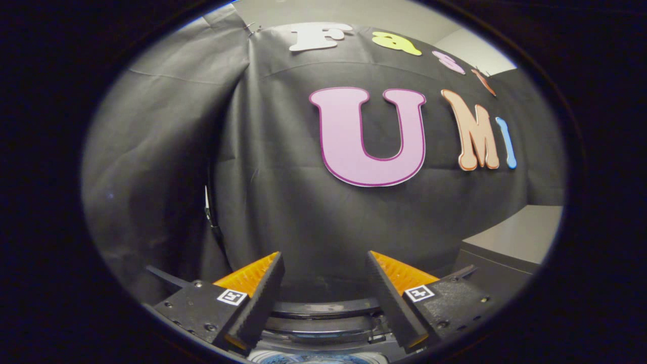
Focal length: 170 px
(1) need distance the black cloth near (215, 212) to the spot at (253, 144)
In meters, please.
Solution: 0.220 metres
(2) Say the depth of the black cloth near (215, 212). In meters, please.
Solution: 0.336 metres
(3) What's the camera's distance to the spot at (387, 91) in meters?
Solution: 0.349 metres
